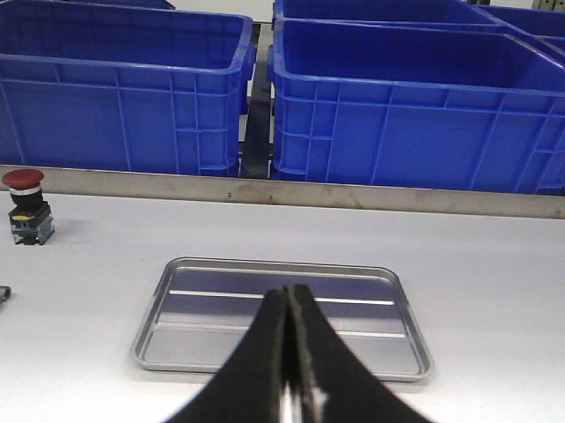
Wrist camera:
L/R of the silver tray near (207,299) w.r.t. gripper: Left.
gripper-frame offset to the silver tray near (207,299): 7.3 cm to the left / 15.8 cm down / 25.2 cm forward.
